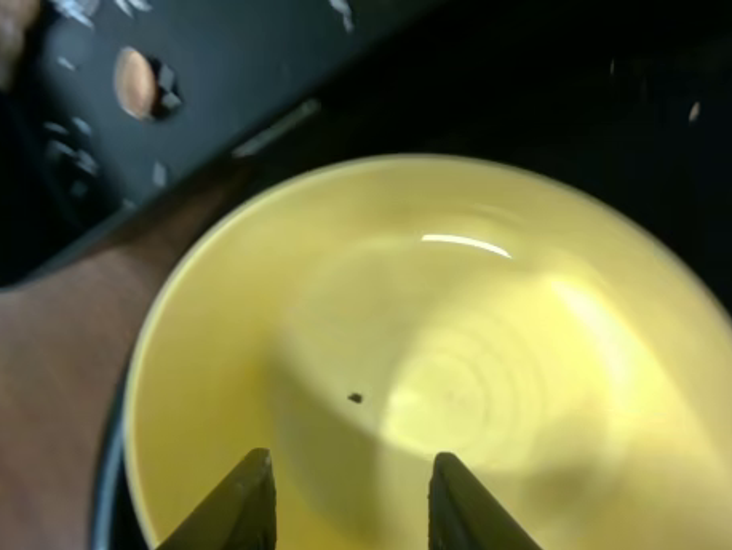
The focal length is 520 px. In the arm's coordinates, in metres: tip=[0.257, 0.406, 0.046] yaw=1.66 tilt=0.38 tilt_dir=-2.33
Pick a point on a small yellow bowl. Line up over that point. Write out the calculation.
Small yellow bowl: pixel (422, 309)
Spot straight below the gripper: (381, 401)
Error right in the picture ≈ 0.010 m
Error up in the picture ≈ 0.025 m
Picture right, in the arm's axes = (cos(yaw), sin(yaw)) = (cos(1.66), sin(1.66)) = (-0.089, 0.996)
Picture up, in the arm's axes = (-sin(yaw), cos(yaw)) = (-0.996, -0.089)
Move = error right × picture right + error up × picture up = 0.010 × (-0.089, 0.996) + 0.025 × (-0.996, -0.089) = (-0.026, 0.008) m
New position = tip + move = (0.257, 0.406) + (-0.026, 0.008) = (0.231, 0.414) m
Length of the move = √((-0.026)² + 0.008²) = 0.027 m
Lined up before the move (within 0.02 m)? 0.027 ≥ 0.02, so no
